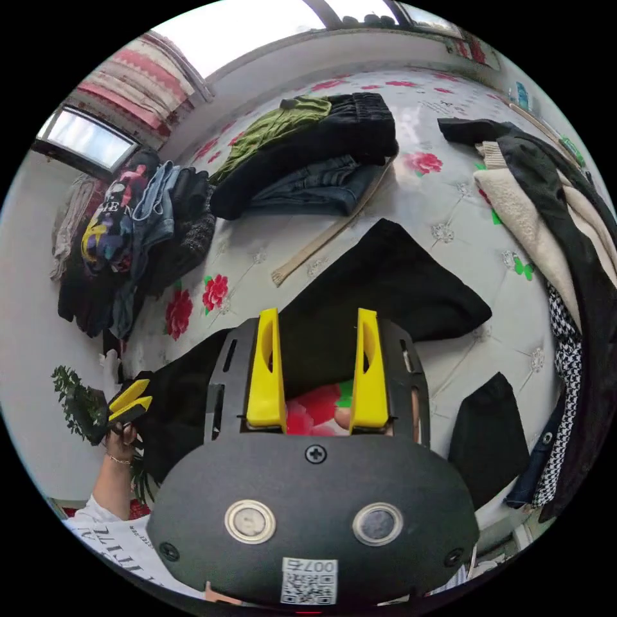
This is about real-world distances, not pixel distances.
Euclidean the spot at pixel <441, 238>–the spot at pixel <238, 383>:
10.7 in
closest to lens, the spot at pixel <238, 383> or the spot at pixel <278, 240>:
The spot at pixel <238, 383>
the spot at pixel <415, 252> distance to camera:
7.7 in
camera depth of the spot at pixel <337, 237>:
9.8 in
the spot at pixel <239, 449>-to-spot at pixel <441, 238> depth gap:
5.8 in
